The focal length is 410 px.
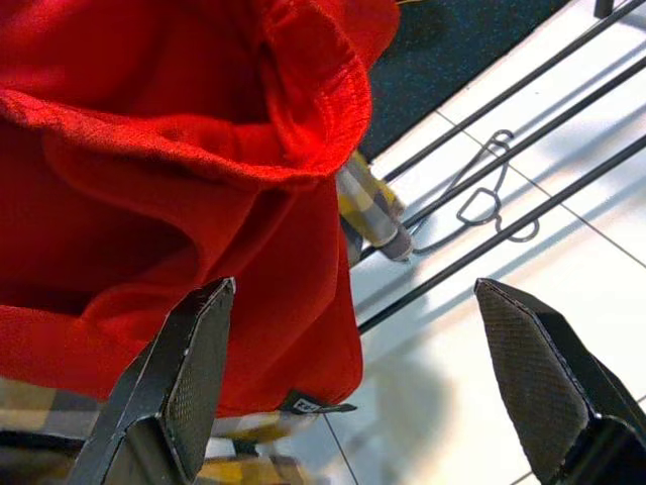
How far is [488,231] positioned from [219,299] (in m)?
0.72

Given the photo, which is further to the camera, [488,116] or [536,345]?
[488,116]

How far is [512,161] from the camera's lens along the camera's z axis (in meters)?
0.80

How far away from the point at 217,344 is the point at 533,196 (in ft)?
2.55

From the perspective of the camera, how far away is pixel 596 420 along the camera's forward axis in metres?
0.07

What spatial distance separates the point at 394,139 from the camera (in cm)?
94.4

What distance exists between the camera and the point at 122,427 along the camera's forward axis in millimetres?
64

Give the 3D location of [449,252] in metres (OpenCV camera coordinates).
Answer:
(0.231, 0.027, 0.756)

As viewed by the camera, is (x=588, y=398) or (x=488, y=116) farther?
(x=488, y=116)

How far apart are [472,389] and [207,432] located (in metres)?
0.64

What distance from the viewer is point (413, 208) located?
32.79 inches

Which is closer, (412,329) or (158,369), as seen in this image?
(158,369)

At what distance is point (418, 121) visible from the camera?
945 millimetres

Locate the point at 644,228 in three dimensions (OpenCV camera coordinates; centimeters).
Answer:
(50.5, -1.4, 64.1)

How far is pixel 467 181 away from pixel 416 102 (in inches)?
12.94

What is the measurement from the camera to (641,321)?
57.7 cm

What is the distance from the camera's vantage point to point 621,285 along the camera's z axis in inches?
24.15

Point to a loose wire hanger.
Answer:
(485, 207)
